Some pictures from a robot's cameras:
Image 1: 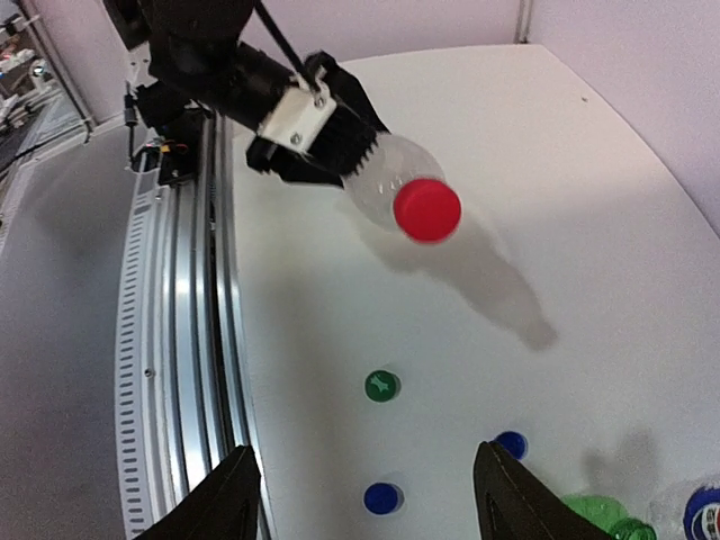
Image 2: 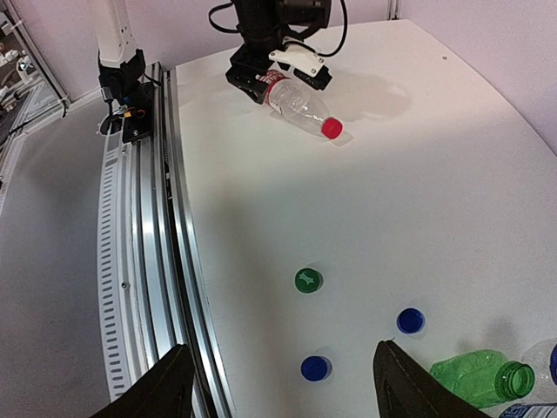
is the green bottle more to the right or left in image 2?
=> Right.
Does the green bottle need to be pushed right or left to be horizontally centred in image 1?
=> Left.
